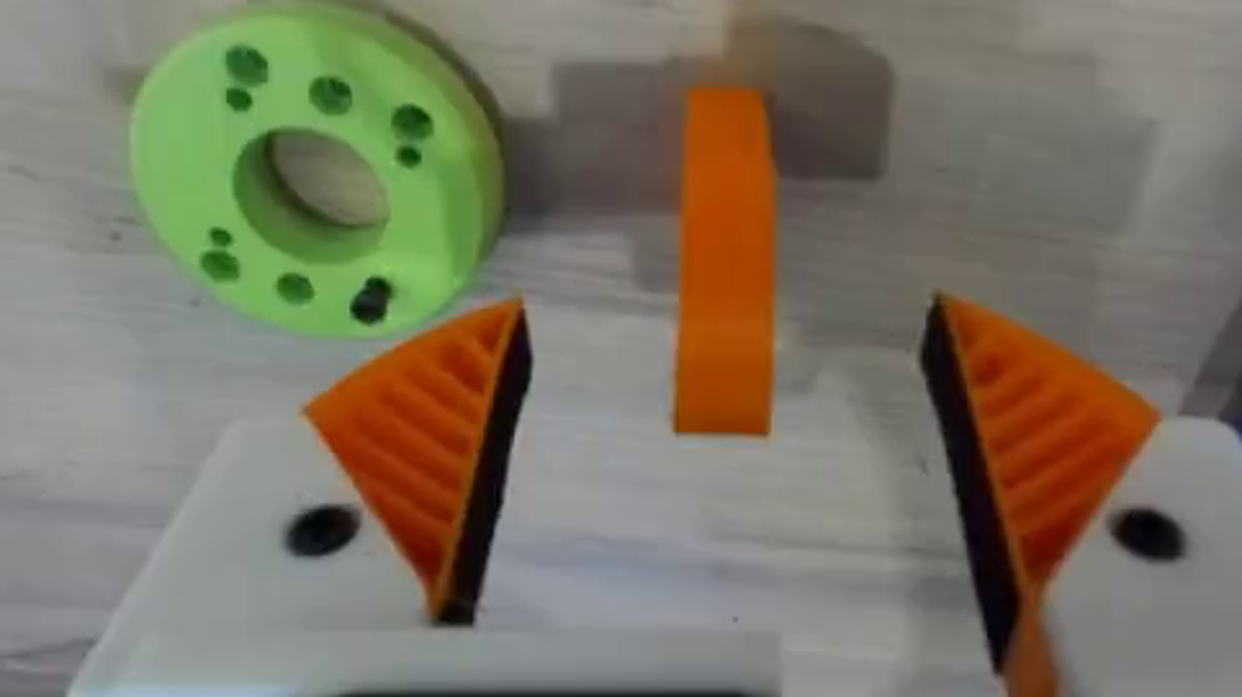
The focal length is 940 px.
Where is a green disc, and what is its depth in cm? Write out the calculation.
Location: (302, 68)
Edge pixels: (191, 39), (450, 297)
Size in pixels = sqrt((450 - 191)^2 + (297 - 39)^2) = 366 px
Physical size: about 8.4 cm
Distance from the camera = focal length * physical size / size in pixels = 940 * 8.4 / 366 = 21.6 cm
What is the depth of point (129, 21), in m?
0.230
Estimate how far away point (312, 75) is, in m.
0.216
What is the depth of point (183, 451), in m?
0.306
